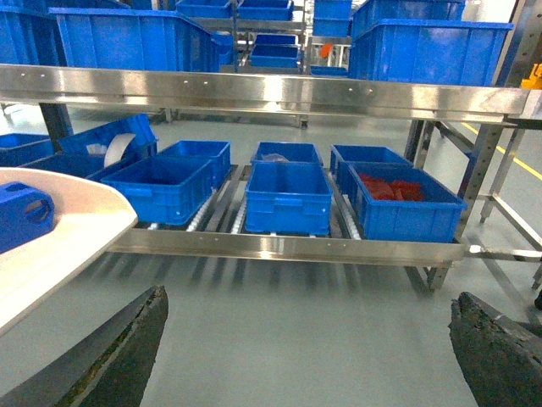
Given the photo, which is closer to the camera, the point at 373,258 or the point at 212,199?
the point at 373,258

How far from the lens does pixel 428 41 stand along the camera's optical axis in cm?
93.2

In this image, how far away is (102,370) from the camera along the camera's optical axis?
2.74 inches

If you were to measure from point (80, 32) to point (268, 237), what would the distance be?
0.823 metres

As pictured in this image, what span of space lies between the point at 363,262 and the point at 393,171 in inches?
23.30

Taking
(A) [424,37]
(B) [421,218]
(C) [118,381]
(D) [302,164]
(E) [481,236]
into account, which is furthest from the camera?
(E) [481,236]

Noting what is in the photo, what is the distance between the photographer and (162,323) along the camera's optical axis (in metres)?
0.107

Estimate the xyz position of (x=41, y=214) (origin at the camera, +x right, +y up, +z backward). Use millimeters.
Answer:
(-217, -5, -313)

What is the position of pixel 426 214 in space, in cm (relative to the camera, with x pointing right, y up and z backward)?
(53.5, -1.6, -121.3)

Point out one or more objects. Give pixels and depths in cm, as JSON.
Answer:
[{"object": "tray", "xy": [50, 246], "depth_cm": 30.0}, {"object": "shelf rail", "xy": [289, 248], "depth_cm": 122.8}]

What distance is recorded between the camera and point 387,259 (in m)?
1.258

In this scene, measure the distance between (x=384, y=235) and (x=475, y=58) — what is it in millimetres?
625

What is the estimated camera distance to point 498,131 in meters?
1.128

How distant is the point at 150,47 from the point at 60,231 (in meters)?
0.781

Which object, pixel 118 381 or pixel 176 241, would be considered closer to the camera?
pixel 118 381

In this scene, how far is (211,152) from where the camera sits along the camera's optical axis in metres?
2.048

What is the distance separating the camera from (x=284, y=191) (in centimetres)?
164.0

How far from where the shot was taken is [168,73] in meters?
0.934
